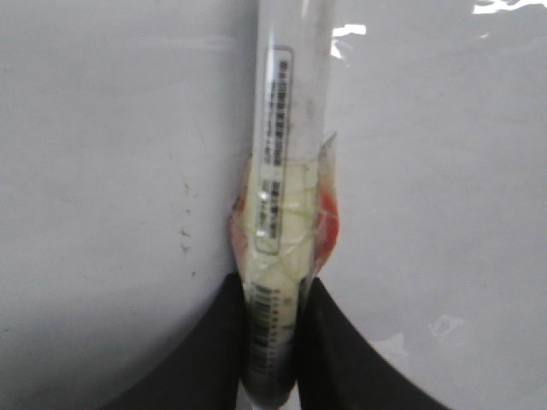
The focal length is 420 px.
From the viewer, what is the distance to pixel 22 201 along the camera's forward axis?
4.10 inches

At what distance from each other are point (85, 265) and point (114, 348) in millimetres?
27

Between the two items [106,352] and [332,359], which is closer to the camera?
[332,359]

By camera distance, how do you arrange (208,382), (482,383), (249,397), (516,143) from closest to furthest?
1. (208,382)
2. (249,397)
3. (516,143)
4. (482,383)

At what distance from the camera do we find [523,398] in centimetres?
15.4

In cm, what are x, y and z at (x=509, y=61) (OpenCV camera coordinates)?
(6.4, -3.5, 11.6)

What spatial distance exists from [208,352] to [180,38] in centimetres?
7.0

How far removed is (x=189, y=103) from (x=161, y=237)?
0.04 m

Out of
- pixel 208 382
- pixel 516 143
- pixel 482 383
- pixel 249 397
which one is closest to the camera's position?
pixel 208 382

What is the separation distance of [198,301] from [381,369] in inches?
2.42

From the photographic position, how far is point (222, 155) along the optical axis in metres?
0.11

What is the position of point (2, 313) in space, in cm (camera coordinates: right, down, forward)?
(-7.1, 3.3, 11.1)

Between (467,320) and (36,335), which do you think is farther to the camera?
(467,320)

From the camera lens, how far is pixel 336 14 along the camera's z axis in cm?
10.5

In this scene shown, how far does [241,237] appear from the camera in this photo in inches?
3.84

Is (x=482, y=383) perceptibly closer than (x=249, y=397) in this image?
No

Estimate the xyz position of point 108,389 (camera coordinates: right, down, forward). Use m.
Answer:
(-0.048, 0.058, 0.122)

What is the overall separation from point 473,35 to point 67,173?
11.0cm

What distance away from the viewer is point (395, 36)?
10.9 cm

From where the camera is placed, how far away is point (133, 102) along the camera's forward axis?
102 millimetres

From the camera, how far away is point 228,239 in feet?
0.38

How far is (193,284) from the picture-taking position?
11.8 centimetres
